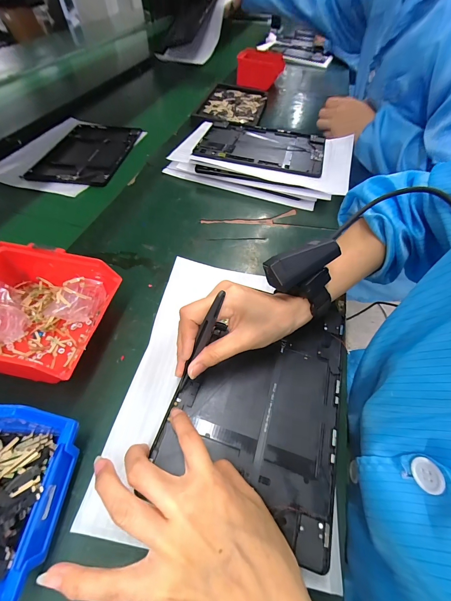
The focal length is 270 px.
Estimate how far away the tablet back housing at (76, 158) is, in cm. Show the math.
Edges: (24, 177), (142, 132)
Real size ≈ 26.3 cm
Apparent size = √((142 − 24)² + (177 − 132)²) = 126 px
Distance from the camera = focal length × real size ÷ apparent size = 270 × 26.3 ÷ 126 = 56.4 cm
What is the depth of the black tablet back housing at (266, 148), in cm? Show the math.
Edges: (202, 138), (323, 158)
Real size ≈ 24.0 cm
Apparent size = √((323 − 202)² + (158 − 138)²) = 123 px
Distance from the camera = focal length × real size ÷ apparent size = 270 × 24.0 ÷ 123 = 52.7 cm
